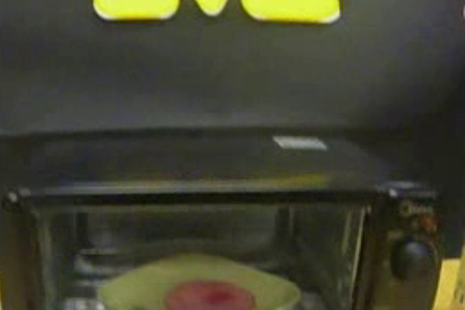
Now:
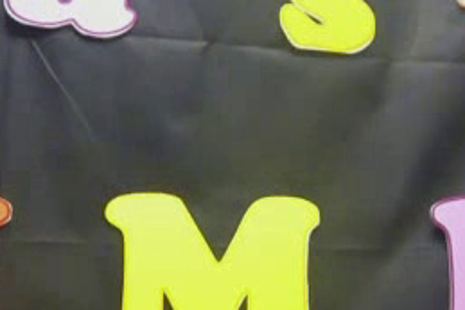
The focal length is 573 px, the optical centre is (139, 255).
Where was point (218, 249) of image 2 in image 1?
out of view
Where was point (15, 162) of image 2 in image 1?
out of view
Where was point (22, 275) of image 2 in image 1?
out of view
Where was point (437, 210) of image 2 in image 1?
out of view
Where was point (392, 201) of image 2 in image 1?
out of view
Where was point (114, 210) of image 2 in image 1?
out of view
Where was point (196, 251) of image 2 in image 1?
out of view
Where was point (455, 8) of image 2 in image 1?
out of view
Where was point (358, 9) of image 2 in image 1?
out of view
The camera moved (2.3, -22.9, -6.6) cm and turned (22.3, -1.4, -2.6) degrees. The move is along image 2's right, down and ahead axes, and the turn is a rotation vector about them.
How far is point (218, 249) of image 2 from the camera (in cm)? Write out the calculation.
Same point in image 1: out of view, so can't triangulate
Estimated depth ≈ 83.6 cm
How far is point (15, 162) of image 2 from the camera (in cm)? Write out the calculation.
Same point in image 1: out of view, so can't triangulate
Estimated depth ≈ 83.4 cm
